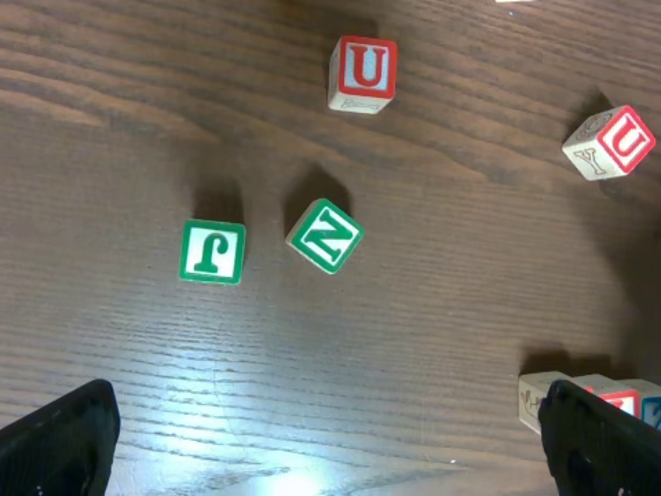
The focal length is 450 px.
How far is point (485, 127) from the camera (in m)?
0.274
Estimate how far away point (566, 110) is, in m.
0.282
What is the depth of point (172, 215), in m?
0.247
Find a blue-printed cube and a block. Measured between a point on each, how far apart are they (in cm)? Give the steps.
Blue-printed cube: at (660, 400), depth ~ 26.5 cm
Block: at (612, 142), depth ~ 25.4 cm
Offset in the image plane ~ 15.6 cm
Depth offset = 26.5 - 25.4 = 1.1 cm
Straight-line distance = sqrt(offset in the image plane**2 + depth offset**2) = sqrt(15.6**2 + 1.1**2) = 15.6 cm
